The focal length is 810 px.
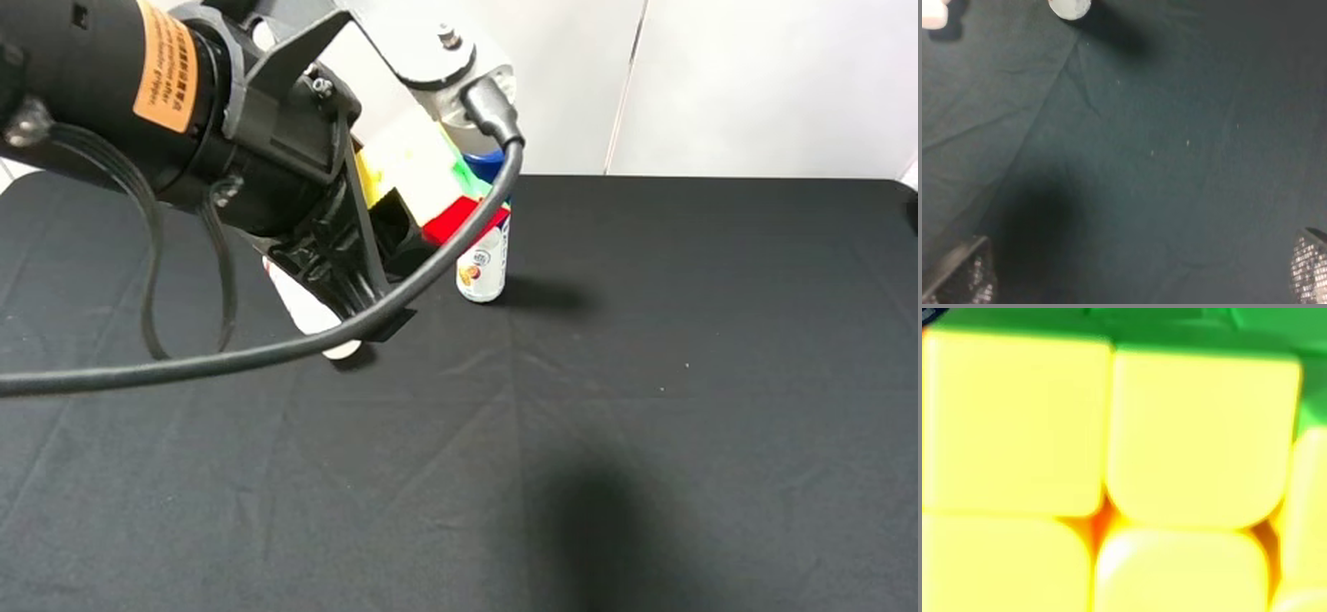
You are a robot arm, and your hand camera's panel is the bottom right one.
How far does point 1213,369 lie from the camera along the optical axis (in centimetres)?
7.8

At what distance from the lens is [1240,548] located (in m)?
0.09

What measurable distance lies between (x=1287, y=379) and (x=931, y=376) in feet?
0.11

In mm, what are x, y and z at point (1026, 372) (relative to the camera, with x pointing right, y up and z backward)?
(-10, 8, -78)

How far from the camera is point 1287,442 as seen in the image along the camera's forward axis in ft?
0.27

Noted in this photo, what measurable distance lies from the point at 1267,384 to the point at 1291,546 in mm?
17

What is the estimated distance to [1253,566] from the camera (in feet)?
0.28

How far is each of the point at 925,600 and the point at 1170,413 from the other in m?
0.03

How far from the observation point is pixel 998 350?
77 millimetres

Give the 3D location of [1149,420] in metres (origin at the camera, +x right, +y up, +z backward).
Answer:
(0.002, 0.004, -0.080)

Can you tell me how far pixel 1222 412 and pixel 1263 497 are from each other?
0.034 ft

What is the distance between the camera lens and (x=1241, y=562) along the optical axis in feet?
0.28

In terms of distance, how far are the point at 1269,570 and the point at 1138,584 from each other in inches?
0.57

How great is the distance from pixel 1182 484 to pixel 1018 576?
0.02 m

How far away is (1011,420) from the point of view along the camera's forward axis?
0.260ft

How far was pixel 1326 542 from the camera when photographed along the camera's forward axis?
0.08 m

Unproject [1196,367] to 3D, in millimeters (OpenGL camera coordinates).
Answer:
(7, 9, -78)

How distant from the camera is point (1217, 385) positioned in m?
0.08
